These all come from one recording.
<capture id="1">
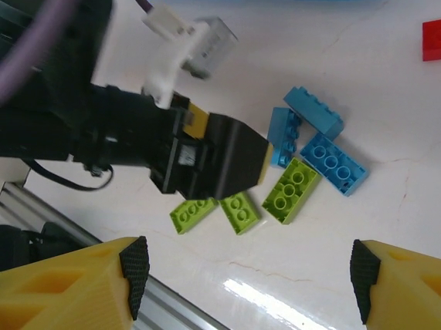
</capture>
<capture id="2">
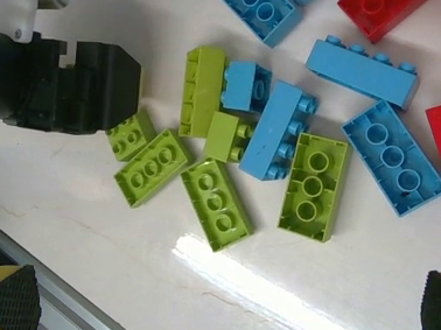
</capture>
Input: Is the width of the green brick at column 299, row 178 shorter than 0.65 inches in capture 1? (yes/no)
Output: No
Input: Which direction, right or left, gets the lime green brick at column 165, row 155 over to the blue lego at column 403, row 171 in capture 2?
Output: Right
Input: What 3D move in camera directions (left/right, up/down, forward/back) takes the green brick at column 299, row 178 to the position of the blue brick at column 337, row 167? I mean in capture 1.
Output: Right 1.3 inches; up 0.5 inches; back 0.8 inches
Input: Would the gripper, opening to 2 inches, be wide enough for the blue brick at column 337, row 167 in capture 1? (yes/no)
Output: Yes
